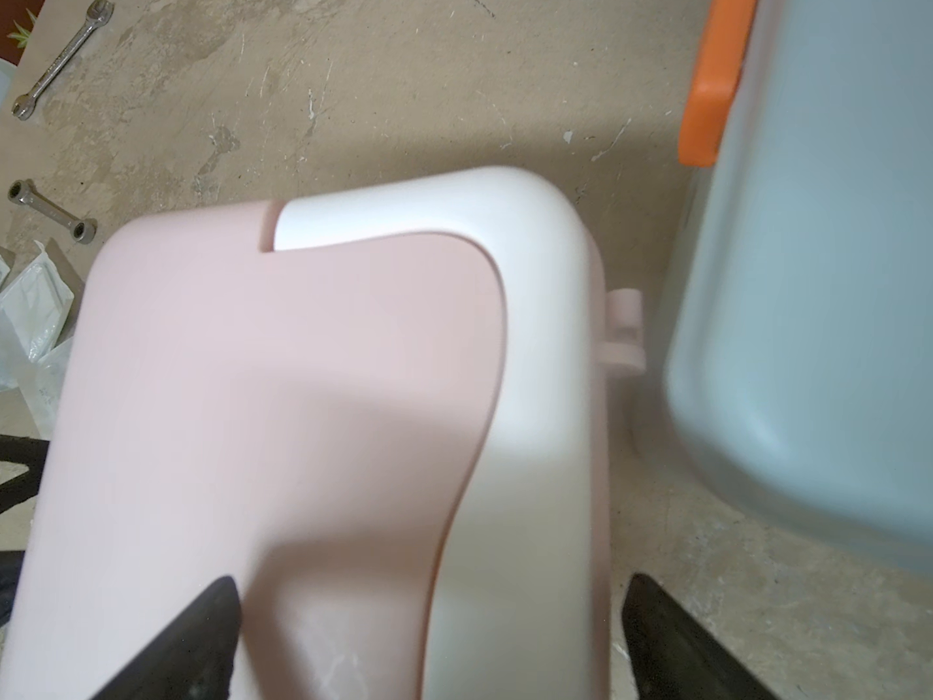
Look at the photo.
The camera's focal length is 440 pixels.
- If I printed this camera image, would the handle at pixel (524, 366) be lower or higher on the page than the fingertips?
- Higher
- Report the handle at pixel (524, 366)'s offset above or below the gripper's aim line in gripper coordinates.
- Up: 0.046 meters
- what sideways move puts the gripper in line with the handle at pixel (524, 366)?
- Right: 0.018 meters
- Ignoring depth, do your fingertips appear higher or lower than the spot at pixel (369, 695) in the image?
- Higher
